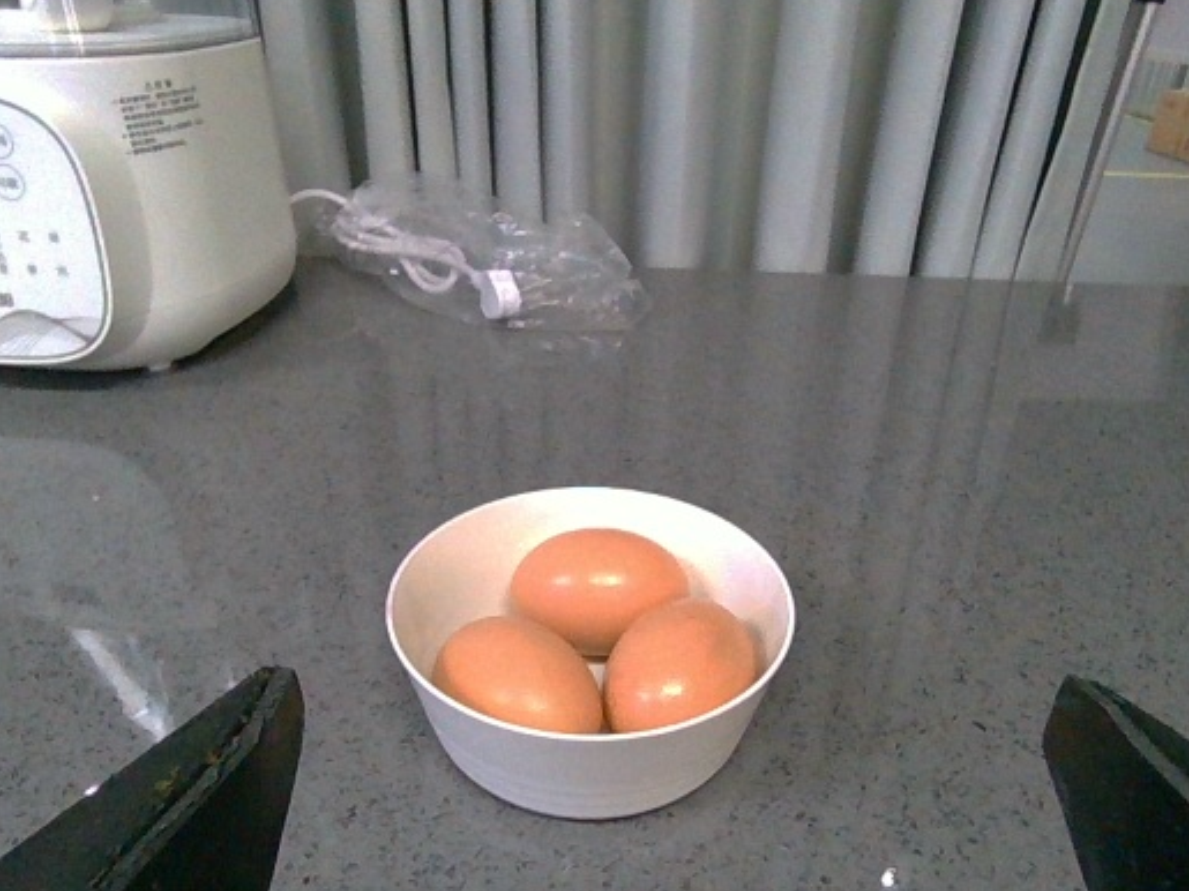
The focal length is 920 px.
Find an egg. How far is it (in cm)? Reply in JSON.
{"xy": [684, 659], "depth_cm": 25.2}
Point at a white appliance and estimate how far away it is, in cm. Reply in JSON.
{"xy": [68, 190], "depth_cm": 42.9}
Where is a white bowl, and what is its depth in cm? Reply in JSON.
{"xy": [453, 578], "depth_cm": 29.7}
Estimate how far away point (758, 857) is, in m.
0.249
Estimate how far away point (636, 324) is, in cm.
60.0
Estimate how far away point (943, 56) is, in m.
0.626
